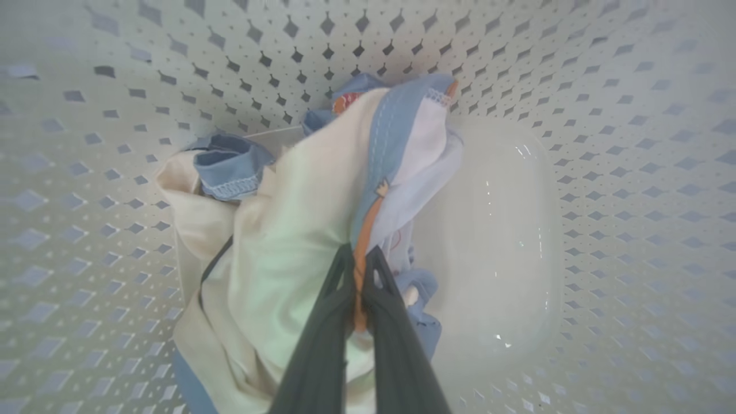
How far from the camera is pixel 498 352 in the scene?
0.677 ft

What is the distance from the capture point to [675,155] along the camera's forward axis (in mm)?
125

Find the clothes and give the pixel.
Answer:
(287, 230)

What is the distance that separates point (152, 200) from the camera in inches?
5.23

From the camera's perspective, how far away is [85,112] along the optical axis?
0.094 meters

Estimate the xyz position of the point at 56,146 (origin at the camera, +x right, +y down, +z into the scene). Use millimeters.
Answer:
(-107, -26, 91)

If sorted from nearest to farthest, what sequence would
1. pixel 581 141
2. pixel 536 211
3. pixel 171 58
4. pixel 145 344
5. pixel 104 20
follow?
pixel 104 20 < pixel 171 58 < pixel 145 344 < pixel 581 141 < pixel 536 211

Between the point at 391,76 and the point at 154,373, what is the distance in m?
0.184

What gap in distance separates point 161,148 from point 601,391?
0.870ft

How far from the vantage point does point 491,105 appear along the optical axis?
172mm

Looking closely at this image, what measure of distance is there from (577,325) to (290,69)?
230mm

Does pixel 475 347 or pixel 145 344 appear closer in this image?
pixel 145 344

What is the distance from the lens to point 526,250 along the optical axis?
0.208 meters

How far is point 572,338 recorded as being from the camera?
0.185 m

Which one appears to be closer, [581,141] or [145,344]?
[145,344]

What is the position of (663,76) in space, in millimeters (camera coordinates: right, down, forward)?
(128, -63, 114)

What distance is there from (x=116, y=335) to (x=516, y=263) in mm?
237

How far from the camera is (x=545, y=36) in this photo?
11.9 centimetres
